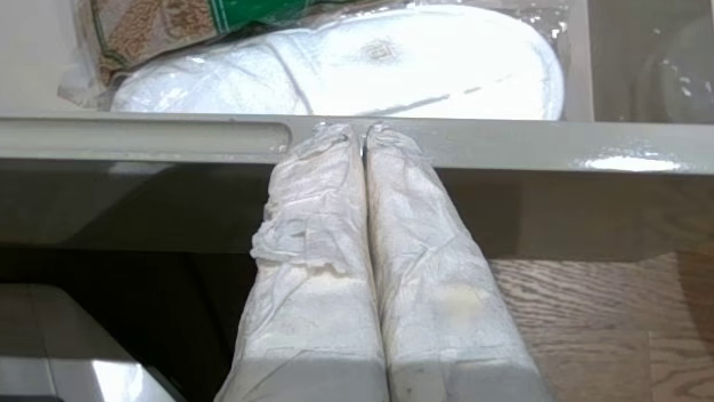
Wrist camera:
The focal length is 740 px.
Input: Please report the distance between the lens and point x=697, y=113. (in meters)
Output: 0.302
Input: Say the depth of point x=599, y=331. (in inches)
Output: 30.0
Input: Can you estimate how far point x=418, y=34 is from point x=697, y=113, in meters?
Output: 0.141
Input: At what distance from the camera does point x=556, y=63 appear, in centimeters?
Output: 39.0
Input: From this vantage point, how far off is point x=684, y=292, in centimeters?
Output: 77.4
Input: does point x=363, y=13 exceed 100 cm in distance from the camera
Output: no
